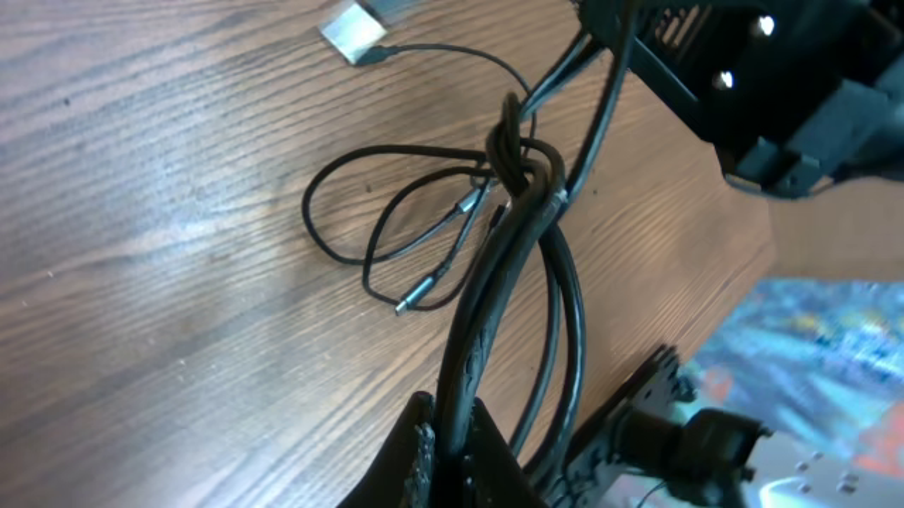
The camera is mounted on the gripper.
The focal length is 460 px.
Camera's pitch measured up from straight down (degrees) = 35°
